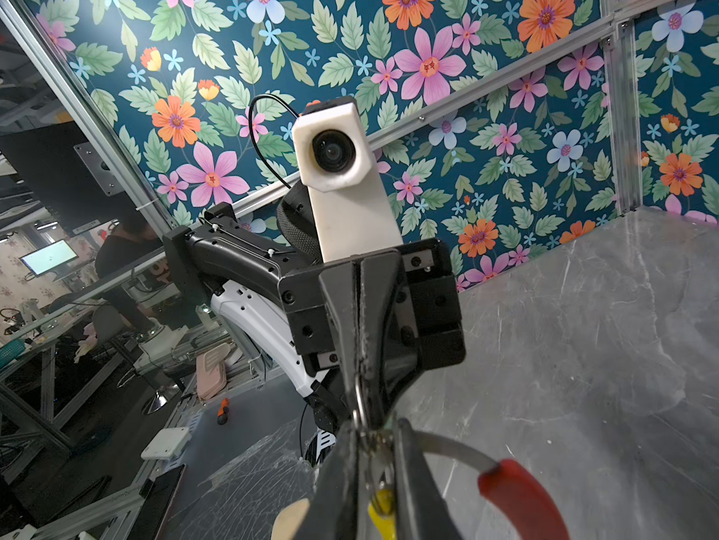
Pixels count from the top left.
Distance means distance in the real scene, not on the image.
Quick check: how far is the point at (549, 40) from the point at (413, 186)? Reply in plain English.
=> That's roughly 39.3 cm.
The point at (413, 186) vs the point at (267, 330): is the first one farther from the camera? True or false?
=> true
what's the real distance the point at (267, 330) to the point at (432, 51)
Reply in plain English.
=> They're about 59.4 cm apart.
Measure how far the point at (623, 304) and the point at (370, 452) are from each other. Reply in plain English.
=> ~60.8 cm
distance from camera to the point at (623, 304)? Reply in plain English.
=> The point at (623, 304) sits about 49.9 cm away.
